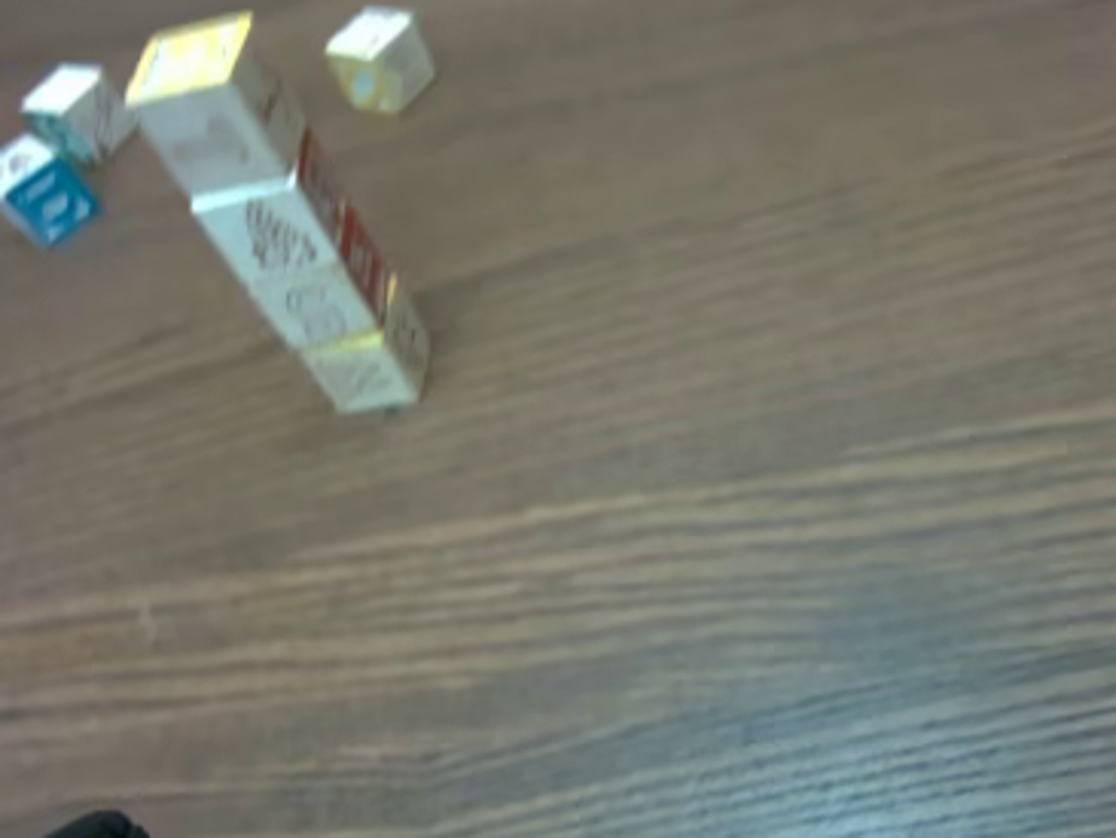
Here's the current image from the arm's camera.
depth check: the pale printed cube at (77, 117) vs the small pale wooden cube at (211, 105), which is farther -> The pale printed cube is the farther one.
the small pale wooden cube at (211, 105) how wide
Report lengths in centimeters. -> I'd estimate 3.5 centimetres.
